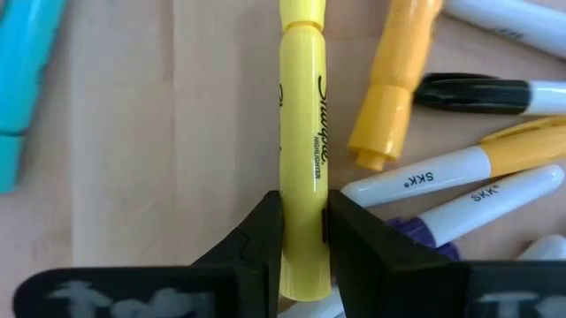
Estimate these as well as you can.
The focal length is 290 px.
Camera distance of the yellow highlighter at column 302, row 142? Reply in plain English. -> 92 millimeters from the camera.
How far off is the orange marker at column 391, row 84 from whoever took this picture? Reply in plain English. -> About 89 millimeters.
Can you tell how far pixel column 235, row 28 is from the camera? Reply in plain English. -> 106 millimeters from the camera.
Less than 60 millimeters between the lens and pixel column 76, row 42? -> no
